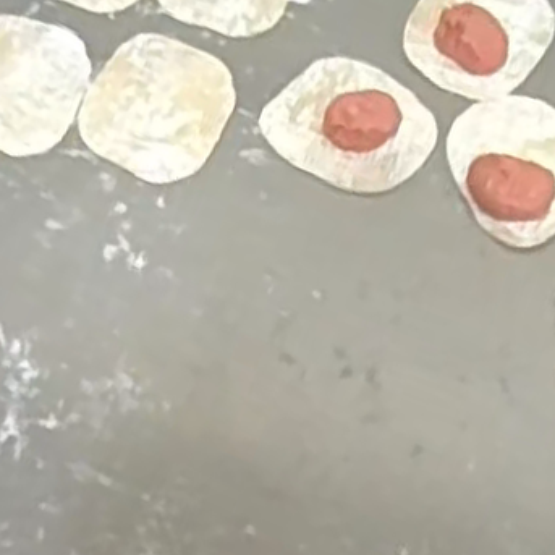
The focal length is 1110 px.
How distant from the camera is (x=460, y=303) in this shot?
1.816 feet

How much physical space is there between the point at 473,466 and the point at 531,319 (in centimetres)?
8.0

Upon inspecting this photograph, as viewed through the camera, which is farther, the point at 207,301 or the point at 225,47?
the point at 225,47

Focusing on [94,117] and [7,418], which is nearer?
[7,418]

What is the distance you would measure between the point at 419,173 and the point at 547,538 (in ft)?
0.63

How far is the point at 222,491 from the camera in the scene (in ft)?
1.69

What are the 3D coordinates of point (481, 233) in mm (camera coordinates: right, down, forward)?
(102, -22, 566)

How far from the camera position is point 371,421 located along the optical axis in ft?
1.74

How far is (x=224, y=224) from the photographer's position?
1.861 ft

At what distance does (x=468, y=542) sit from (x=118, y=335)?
191 mm

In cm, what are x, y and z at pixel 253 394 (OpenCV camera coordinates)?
(-1.2, 5.5, 52.9)

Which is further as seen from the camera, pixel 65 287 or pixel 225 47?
pixel 225 47

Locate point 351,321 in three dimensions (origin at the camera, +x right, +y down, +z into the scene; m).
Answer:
(0.036, 0.021, 0.548)

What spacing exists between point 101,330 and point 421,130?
7.80 inches

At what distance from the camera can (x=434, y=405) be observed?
1.751ft

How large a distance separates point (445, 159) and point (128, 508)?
0.24 meters

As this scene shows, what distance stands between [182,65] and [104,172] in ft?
0.25

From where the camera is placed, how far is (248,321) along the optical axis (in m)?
0.54

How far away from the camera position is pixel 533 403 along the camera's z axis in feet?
1.75

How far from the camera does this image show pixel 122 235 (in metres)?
0.56

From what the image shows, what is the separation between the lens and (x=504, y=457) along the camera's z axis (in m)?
0.52
